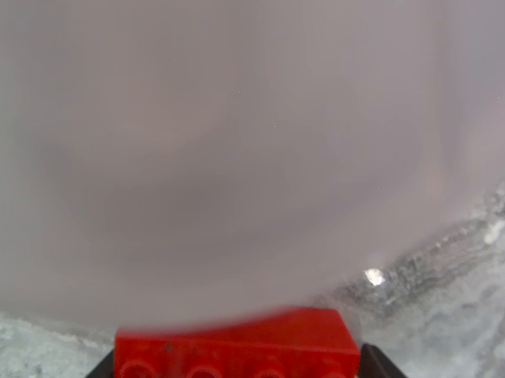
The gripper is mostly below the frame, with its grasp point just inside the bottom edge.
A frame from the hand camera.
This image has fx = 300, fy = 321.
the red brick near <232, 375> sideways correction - left: 0.3 cm
